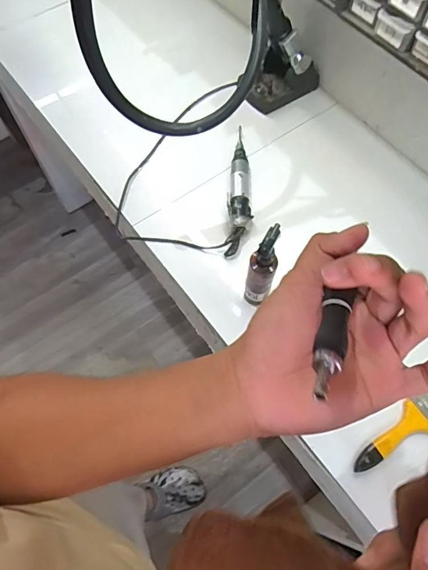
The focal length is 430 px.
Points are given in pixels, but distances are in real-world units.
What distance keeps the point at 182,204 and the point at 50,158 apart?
845 millimetres

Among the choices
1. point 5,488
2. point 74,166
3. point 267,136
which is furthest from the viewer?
point 74,166

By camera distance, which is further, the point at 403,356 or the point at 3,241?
the point at 3,241

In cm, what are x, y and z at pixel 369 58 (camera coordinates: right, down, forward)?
(25.7, -37.5, 70.6)

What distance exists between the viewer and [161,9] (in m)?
1.03

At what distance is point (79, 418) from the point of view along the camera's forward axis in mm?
295

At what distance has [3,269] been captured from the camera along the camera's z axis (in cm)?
151.9

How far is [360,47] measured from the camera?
27.63 inches

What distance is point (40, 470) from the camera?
0.30 m

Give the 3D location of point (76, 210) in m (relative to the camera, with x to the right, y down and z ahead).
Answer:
(-0.504, -0.274, 1.568)

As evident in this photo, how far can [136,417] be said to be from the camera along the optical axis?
0.910 ft

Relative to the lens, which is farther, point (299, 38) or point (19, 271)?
point (19, 271)

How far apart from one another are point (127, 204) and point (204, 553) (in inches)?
23.16

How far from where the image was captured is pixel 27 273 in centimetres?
150.5

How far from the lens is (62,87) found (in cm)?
138.6

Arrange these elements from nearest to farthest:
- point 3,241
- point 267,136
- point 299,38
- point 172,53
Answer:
point 299,38, point 267,136, point 172,53, point 3,241

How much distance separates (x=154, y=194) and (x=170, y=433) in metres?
0.53

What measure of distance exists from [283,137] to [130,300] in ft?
2.87

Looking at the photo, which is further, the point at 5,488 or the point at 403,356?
the point at 5,488

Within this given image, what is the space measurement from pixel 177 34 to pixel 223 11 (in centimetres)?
12.8

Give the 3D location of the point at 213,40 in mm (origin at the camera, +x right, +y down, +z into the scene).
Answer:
(-2, -646, 1130)

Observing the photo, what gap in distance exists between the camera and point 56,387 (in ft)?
1.05

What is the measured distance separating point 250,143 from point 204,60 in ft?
1.76
